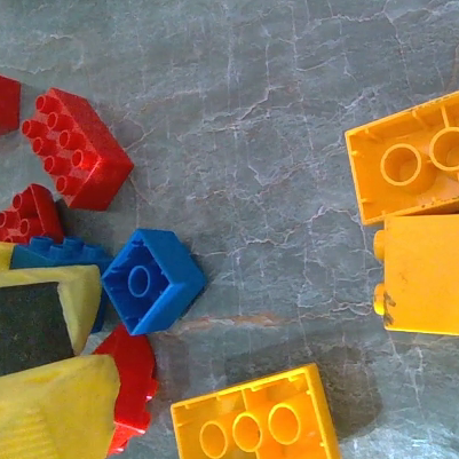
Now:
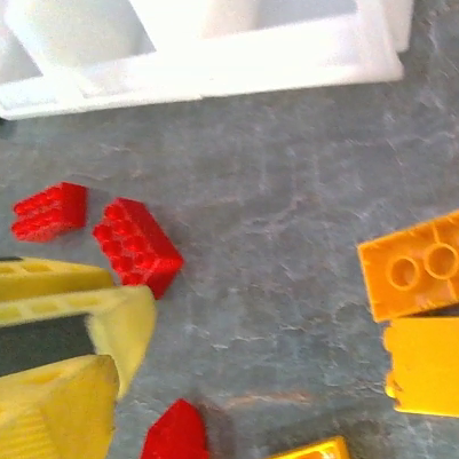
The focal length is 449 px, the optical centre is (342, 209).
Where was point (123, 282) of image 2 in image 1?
[58, 187]
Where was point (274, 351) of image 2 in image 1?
[236, 269]
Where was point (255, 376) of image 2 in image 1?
[214, 296]
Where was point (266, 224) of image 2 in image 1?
[232, 120]
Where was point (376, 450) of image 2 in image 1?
[354, 380]
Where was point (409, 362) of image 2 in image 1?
[405, 269]
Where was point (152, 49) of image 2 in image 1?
out of view
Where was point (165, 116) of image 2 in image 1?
out of view
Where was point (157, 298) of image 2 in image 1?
[101, 208]
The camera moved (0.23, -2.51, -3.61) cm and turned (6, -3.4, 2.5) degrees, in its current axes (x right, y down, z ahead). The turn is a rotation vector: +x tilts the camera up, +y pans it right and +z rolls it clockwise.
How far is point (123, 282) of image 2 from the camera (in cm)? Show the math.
Match in image 1: (58, 187)
Lens distortion: small
With the camera's turn undone = (58, 187) rotated by (-6, 3.4, -2.5) degrees = (94, 245)
Parallax in y = 245 − 282 = -37 px
Pixels from centre = 245 − 209 = 36 px
Depth = (focal length × move down − pixels from centre × move ahead) / parallax = (449 × (-2.51) − 36 × (-3.61)) / (-37) = (-1126.99 − (-129.96)) / (-37) = -997.03 / (-37) = 26.9 cm
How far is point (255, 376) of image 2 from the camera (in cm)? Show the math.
Match in image 1: (214, 296)
Lens distortion: small
With the camera's turn undone = (214, 296) rotated by (-6, 3.4, -2.5) degrees = (244, 349)
Parallax in y = 349 − 376 = -27 px
Pixels from centre = 349 − 209 = 140 px
Depth = (focal length × move down − pixels from centre × move ahead) / parallax = (449 × (-2.51) − 140 × (-3.61)) / (-27) = (-1126.99 − (-505.4)) / (-27) = -621.59 / (-27) = 23.0 cm
